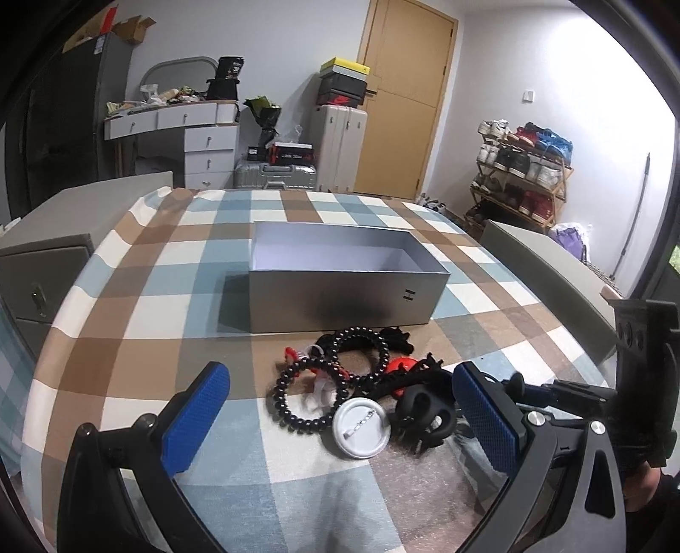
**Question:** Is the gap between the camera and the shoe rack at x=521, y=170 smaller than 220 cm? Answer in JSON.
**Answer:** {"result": true}

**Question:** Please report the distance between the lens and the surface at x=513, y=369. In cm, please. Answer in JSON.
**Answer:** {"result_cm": 23.0}

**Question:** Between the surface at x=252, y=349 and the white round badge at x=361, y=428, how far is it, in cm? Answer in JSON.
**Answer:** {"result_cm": 10.8}

